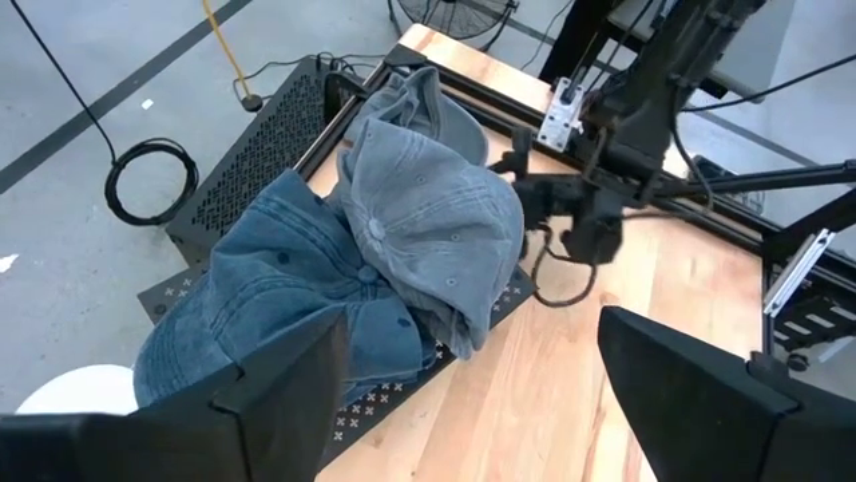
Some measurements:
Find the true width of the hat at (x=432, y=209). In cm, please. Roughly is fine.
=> Around 17 centimetres, I'd say.
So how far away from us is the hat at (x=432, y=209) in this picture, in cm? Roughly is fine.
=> The hat at (x=432, y=209) sits about 35 centimetres away.
